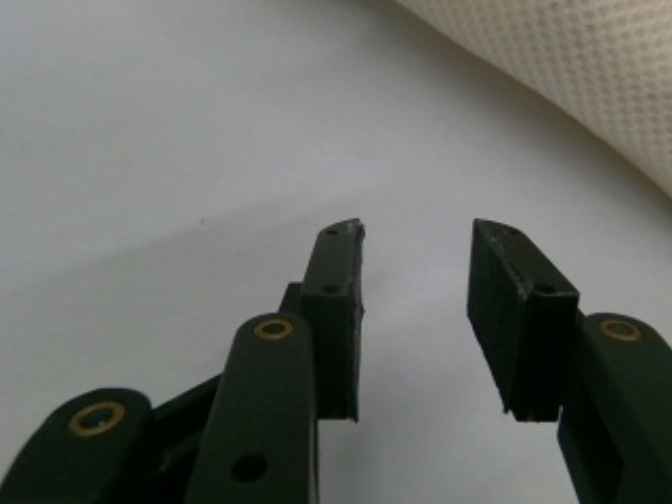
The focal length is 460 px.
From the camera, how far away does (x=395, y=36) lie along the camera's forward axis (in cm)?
17.9

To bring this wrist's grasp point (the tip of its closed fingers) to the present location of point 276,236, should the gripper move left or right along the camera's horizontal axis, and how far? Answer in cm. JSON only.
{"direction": "left", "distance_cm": 3.7}

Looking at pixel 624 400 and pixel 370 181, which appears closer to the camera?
pixel 624 400

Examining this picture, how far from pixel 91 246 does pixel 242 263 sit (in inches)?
1.61

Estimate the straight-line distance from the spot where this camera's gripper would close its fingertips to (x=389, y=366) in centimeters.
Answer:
4.4

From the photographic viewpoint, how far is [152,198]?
0.139m

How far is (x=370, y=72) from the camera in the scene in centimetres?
17.1

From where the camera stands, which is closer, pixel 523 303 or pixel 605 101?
pixel 523 303

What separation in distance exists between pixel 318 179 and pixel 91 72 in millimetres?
77

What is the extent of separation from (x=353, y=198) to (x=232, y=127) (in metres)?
0.046

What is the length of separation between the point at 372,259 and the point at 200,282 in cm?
5.3

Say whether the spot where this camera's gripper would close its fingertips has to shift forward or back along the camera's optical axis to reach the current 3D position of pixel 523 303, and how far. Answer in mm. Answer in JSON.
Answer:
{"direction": "back", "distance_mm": 36}

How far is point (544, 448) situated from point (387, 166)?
108 mm

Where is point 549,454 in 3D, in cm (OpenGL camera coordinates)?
(6.9, -6.6, -14.2)

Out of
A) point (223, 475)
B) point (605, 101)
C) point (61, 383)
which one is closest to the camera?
point (223, 475)

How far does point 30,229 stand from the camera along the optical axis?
0.129 m

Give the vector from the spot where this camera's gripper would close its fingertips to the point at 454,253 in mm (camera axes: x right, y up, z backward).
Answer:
(23, 2, -46)

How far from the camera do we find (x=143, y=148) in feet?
0.470

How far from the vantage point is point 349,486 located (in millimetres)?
128

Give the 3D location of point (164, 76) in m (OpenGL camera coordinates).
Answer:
(-0.055, 0.057, -0.152)

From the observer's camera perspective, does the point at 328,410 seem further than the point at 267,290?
No

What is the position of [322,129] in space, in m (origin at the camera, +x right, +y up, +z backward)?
(-0.004, 0.043, -0.160)

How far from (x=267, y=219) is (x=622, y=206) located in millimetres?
145

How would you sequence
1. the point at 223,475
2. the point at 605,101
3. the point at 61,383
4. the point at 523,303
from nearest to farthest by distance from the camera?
the point at 223,475 → the point at 523,303 → the point at 61,383 → the point at 605,101

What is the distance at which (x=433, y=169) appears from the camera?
165 mm

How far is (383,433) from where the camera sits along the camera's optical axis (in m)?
0.134

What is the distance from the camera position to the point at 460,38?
0.165m
